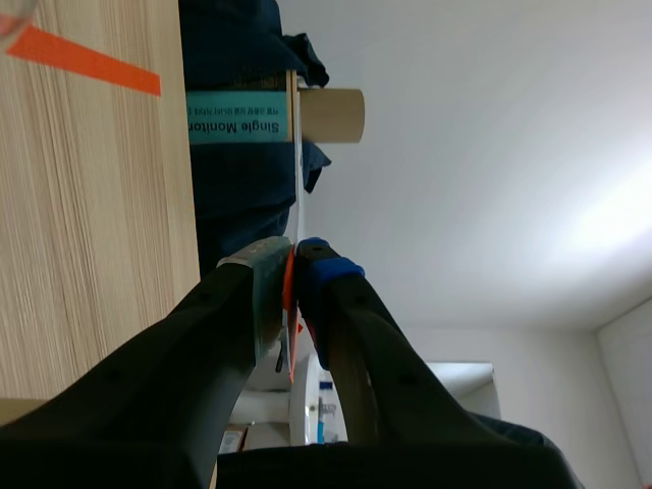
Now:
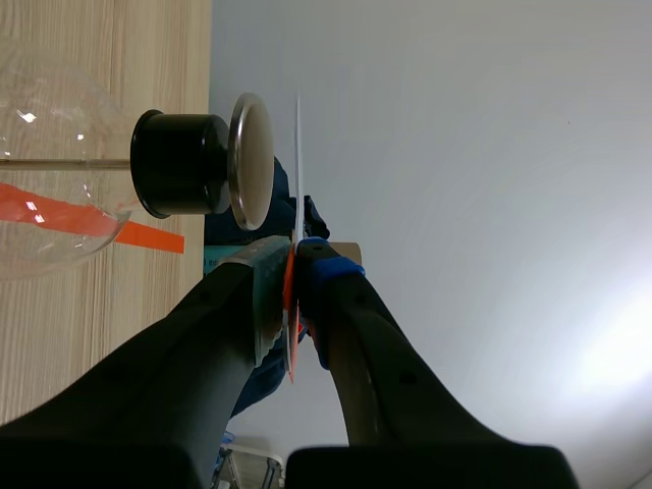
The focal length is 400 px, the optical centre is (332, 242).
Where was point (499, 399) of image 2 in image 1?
[493, 258]
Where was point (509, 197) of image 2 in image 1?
[535, 40]
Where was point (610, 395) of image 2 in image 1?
[599, 255]
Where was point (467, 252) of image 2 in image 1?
[478, 106]
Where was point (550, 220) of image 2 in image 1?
[576, 70]
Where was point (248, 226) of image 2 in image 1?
moved
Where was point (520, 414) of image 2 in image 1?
[510, 271]
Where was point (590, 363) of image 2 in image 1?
[587, 224]
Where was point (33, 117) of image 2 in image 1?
out of view
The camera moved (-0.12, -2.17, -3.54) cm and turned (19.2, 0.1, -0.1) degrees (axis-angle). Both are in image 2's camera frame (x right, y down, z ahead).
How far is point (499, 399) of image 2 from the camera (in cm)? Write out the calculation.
Match in image 1: (493, 258)
Lens distortion: small
Without the rotation = (493, 258) rotated by (-19.2, -0.1, 0.1) degrees = (504, 400)
Parallax in x = 504 − 499 = 5 px, too small to triangulate
Depth by eye ≈ 162.9 cm
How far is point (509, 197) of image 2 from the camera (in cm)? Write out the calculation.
Match in image 1: (535, 40)
Lens distortion: small
Without the rotation = (535, 40) rotated by (-19.2, -0.1, 0.1) degrees = (514, 189)
Parallax in y = 189 − 197 = -8 px, too small to triangulate
Depth by eye ≈ 105.8 cm
